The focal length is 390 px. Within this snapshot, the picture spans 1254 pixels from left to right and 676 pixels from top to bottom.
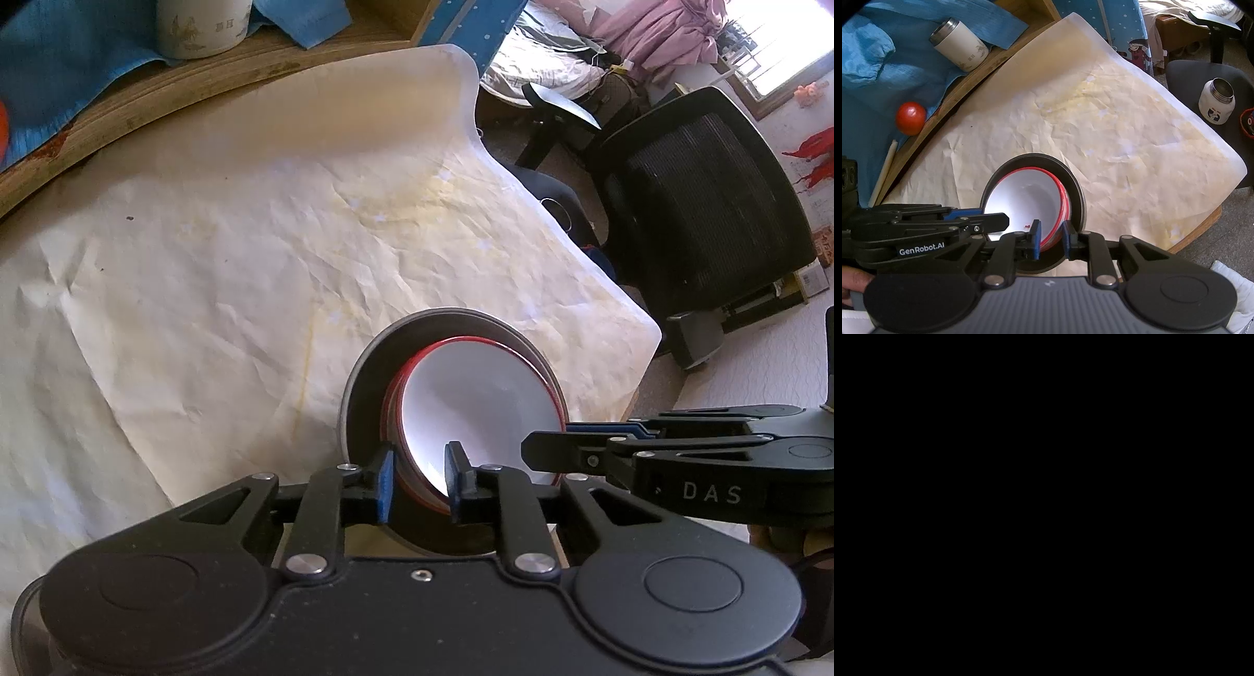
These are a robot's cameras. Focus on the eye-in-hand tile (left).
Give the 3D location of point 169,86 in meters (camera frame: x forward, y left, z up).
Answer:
(0.153, 0.150, 0.163)

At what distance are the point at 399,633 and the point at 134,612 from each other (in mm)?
41

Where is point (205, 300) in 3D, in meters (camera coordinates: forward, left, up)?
(0.197, 0.123, 0.034)

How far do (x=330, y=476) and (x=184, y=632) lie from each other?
59 mm

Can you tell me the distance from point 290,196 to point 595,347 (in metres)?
0.253

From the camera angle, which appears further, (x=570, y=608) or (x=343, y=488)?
(x=343, y=488)

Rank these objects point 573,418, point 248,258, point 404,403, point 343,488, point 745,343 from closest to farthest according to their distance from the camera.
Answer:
1. point 343,488
2. point 404,403
3. point 248,258
4. point 573,418
5. point 745,343

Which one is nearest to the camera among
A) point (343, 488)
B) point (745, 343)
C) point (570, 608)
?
point (570, 608)

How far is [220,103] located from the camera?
19.0 centimetres

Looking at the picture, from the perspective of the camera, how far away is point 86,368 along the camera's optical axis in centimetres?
15.6

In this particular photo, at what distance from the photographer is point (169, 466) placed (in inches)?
6.47

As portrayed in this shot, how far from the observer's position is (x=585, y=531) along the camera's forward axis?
0.224 ft

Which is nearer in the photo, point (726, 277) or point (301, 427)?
point (301, 427)

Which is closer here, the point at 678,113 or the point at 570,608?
the point at 570,608

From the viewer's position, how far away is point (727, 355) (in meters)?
1.381

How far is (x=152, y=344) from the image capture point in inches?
6.99

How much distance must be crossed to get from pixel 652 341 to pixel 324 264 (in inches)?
11.31

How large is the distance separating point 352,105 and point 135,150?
160 mm

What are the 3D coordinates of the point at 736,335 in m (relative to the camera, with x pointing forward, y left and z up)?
(1.447, -1.544, 0.114)

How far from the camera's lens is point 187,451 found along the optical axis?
0.171m

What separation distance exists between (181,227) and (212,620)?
0.767 feet

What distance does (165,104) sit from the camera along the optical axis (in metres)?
0.154

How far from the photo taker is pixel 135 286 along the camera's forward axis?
18.1cm
